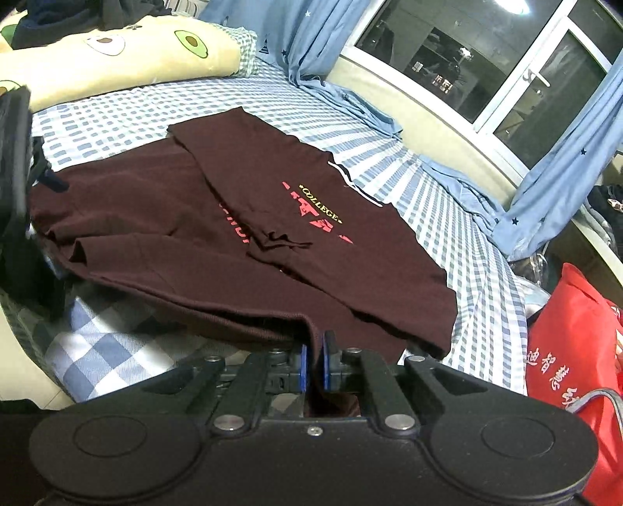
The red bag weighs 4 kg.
Distance of the surface at [251, 28] from camera < 200 centimetres?
Answer:
yes
what is distance of the point near [241, 234] to the camera
Give it in centimetres.
Answer:
about 38.5 centimetres
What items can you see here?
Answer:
There is a dark garment with lettering, a checked bed cover, a yellow avocado-print cushion, blue curtains, a window, a red bag and a black gripper.
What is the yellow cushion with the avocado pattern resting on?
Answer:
It is resting on the bed with the checked cover.
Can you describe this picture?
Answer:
A black robotic gripper is at the edge of a bed where a dark maroon top lies spread on a blue and white checked cover, near a window with blue curtains.
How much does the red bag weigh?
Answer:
4 kg
Which is nearest the camera out of the surface at [363, 114] and the surface at [149, 163]?
Answer:
the surface at [149, 163]
